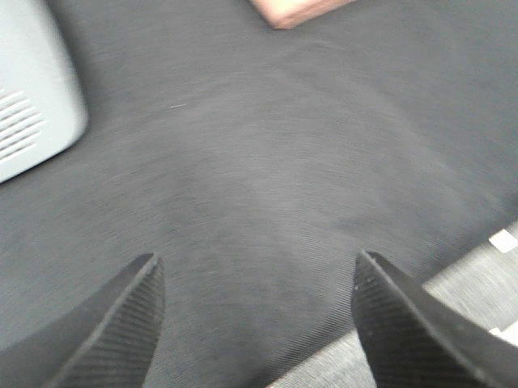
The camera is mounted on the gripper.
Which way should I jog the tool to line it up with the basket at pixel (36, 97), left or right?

Left

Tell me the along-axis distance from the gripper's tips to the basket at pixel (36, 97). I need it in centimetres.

24.6 centimetres

